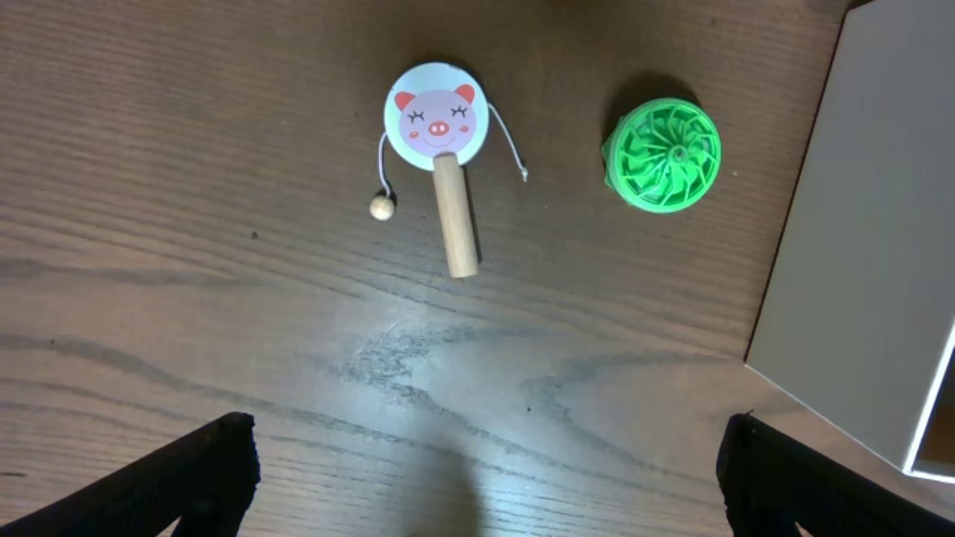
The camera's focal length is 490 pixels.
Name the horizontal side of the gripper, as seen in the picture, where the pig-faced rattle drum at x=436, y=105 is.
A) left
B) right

A

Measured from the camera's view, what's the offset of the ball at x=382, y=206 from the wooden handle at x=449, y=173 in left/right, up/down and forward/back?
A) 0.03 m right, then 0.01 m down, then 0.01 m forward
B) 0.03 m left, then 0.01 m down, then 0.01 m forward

B

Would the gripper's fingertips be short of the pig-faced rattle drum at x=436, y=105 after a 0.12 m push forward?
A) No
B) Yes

B

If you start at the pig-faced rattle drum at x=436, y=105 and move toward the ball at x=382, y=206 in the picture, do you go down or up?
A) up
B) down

B

